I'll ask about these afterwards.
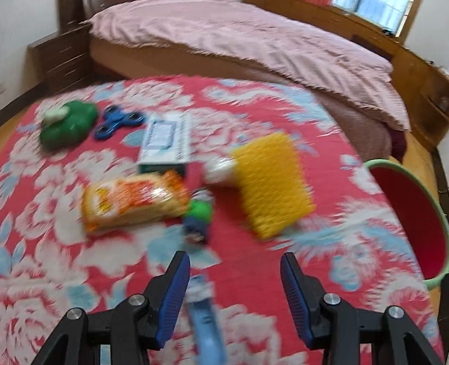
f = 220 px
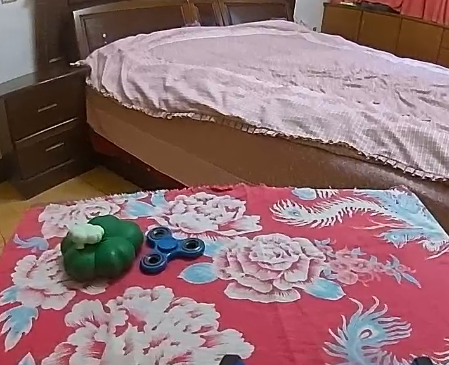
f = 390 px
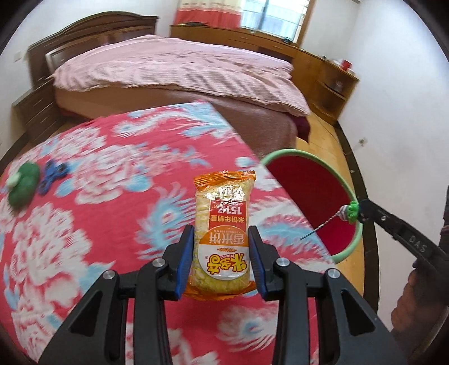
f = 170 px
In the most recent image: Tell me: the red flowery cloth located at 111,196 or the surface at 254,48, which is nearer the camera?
the red flowery cloth located at 111,196
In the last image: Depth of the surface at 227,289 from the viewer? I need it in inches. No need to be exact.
roughly 4 inches
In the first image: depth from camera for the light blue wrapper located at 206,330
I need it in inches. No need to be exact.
roughly 5 inches
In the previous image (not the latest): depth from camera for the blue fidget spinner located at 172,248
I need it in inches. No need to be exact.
roughly 16 inches
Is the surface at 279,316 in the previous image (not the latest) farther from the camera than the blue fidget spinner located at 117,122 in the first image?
yes
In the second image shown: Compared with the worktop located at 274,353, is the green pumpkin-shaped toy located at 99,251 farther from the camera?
yes
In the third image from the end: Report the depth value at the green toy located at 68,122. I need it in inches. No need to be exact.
roughly 9 inches
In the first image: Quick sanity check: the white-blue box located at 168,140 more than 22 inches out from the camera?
no
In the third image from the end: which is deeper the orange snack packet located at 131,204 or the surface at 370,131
the surface at 370,131
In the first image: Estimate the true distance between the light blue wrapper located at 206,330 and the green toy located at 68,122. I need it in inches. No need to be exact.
roughly 11 inches
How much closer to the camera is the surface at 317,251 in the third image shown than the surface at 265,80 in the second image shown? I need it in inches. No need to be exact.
49 inches
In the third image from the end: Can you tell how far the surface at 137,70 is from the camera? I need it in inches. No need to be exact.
roughly 42 inches
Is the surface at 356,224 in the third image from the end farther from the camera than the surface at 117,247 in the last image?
yes
